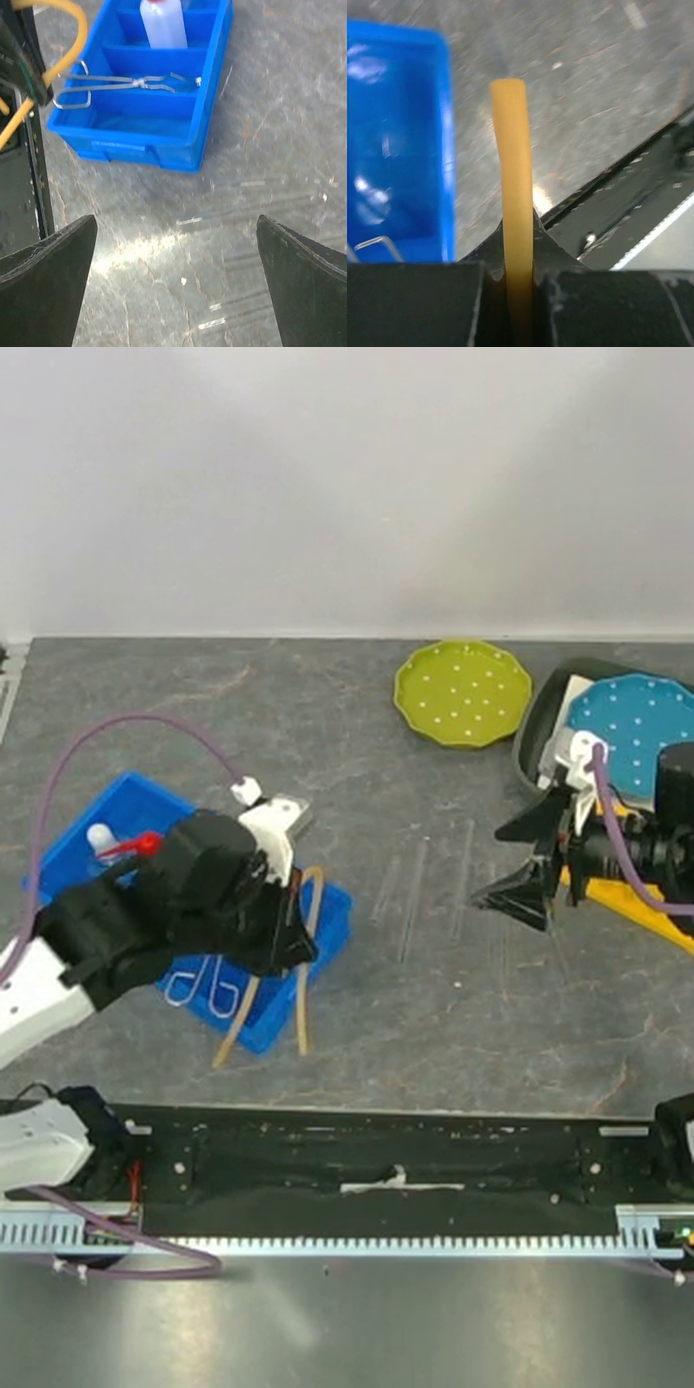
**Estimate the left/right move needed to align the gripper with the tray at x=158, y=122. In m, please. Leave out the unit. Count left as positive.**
+0.028

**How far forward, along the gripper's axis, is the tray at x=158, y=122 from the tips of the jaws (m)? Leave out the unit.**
0.284

